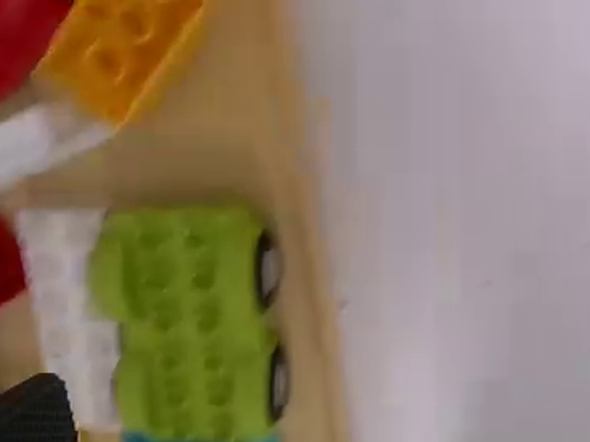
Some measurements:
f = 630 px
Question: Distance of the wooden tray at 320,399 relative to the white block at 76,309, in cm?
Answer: 10.1

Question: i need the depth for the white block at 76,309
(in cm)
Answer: 25.0

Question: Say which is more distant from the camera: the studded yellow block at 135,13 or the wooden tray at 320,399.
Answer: wooden tray

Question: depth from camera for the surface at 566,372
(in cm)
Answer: 23.7

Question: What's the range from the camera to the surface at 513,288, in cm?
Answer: 22.7

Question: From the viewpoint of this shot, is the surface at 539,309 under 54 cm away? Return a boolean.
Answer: true

